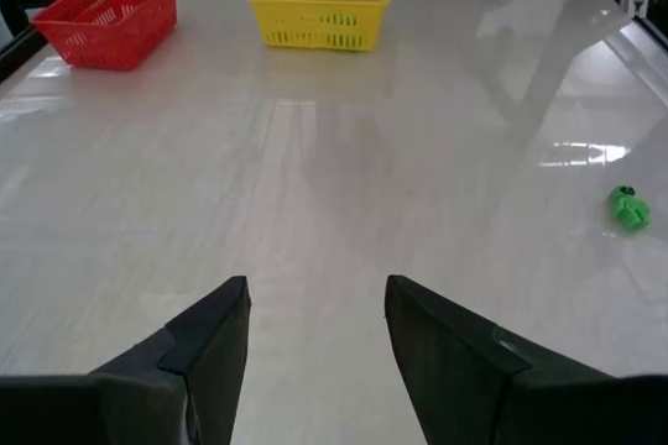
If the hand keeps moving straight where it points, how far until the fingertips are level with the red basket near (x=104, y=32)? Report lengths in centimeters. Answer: 36.3 centimeters forward.
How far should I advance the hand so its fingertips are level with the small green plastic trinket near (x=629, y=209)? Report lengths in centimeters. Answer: Roughly 15.5 centimeters.
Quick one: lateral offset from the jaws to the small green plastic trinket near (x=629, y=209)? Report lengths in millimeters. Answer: Roughly 220 millimeters right.
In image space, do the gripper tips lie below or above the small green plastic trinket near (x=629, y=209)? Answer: The gripper tips appear below the small green plastic trinket near (x=629, y=209) in the picture.
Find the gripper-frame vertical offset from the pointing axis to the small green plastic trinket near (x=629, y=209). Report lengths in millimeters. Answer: The gripper should go 24 millimeters down.
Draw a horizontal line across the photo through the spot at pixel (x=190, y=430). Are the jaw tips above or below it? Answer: In the photo, the jaw tips are above the spot at pixel (x=190, y=430).
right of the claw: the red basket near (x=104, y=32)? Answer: No.
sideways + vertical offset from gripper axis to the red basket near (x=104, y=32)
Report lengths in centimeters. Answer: It's 19.4 centimeters left and 10.4 centimeters up.
